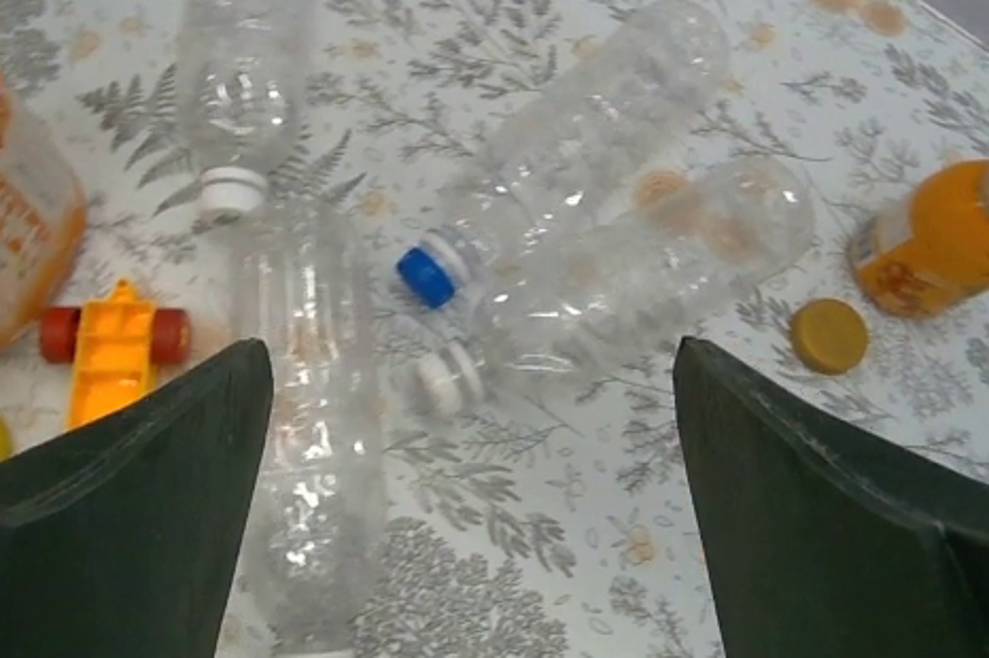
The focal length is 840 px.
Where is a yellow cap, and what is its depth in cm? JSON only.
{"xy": [830, 336], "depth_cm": 43.9}
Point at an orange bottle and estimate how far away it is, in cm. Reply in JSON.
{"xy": [981, 219], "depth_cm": 38.4}
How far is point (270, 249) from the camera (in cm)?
37.1
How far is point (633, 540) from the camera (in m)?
0.40
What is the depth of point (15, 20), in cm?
45.7
